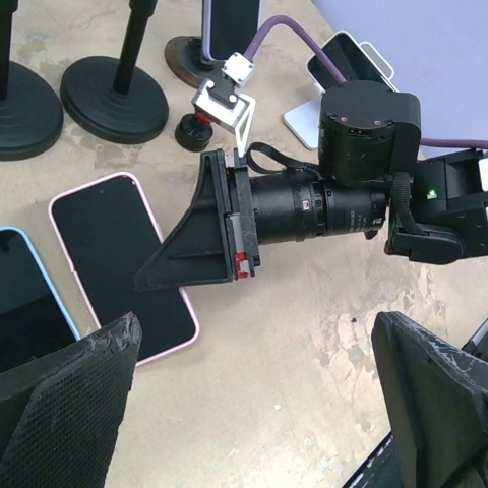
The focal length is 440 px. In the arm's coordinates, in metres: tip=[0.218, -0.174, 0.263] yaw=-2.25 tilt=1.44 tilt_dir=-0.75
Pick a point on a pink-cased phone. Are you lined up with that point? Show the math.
Pink-cased phone: at (58, 197)
Going straight down, the gripper lands at: (112, 440)
Error right in the image ~ -0.090 m
Error up in the image ~ 0.180 m
Image right, in the arm's axes = (cos(yaw), sin(yaw)) = (cos(-2.25), sin(-2.25)) = (-0.628, -0.778)
Image up, in the arm's axes = (-sin(yaw), cos(yaw)) = (0.778, -0.628)
Move = error right * image right + error up * image up = -0.090 * (-0.628, -0.778) + 0.180 * (0.778, -0.628) = (0.197, -0.043) m
Goal = tip + move = (0.218, -0.174) + (0.197, -0.043) = (0.415, -0.217) m
Length of the move = sqrt(0.197**2 + (-0.043)**2) = 0.202 m
Lined up (within 0.02 m)? 0.202 >= 0.02, so no
